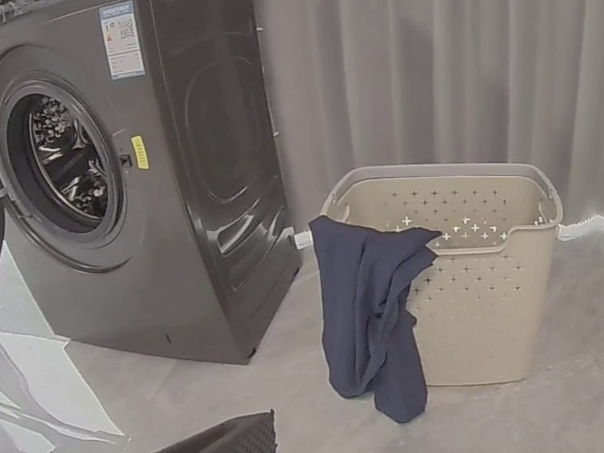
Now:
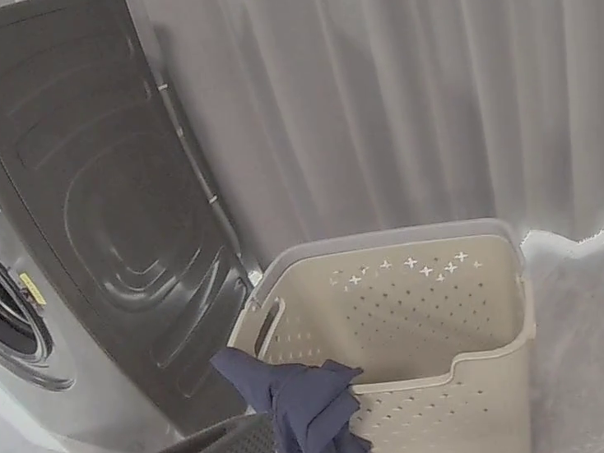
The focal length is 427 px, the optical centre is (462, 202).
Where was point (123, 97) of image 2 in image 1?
[236, 26]
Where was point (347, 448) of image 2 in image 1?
[403, 315]
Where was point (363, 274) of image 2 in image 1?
[413, 199]
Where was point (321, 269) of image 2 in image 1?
[381, 188]
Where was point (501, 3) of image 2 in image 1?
[537, 19]
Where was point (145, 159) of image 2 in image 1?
[240, 81]
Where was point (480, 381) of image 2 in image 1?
[521, 256]
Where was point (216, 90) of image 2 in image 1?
[288, 48]
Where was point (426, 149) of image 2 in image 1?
[458, 125]
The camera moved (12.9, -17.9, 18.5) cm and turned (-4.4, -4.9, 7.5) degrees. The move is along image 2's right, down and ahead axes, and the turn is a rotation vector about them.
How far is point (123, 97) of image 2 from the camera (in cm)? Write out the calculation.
Same point in image 1: (236, 26)
Lens distortion: too large to triangulate
Depth by eye ≈ 58.7 cm
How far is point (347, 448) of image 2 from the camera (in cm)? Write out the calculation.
Same point in image 1: (403, 315)
Lens distortion: too large to triangulate
Depth by eye ≈ 47.9 cm
